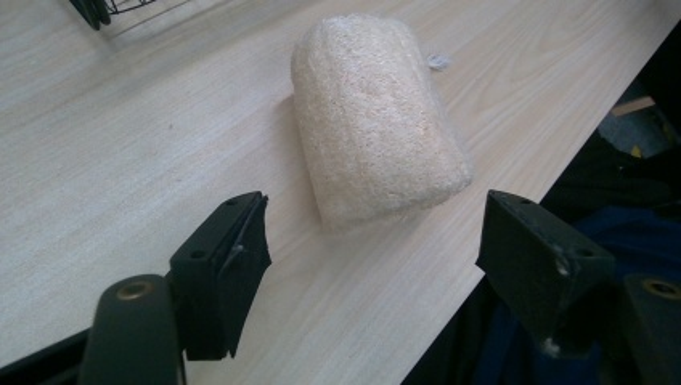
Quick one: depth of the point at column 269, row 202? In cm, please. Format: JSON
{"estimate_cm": 16.4}
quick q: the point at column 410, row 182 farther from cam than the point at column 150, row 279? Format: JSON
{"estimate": true}
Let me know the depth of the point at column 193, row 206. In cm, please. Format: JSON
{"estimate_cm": 15.2}
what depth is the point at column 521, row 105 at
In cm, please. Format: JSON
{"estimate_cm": 23.5}
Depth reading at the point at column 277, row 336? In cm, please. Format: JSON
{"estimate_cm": 15.5}
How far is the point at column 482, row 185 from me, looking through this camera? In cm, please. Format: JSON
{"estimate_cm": 21.2}
